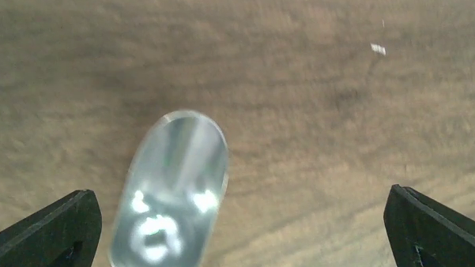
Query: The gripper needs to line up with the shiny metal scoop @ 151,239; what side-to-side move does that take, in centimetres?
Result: 5.7 centimetres to the left, roughly.
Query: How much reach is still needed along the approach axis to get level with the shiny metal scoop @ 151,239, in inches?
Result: 2.6 inches from the fingertips.
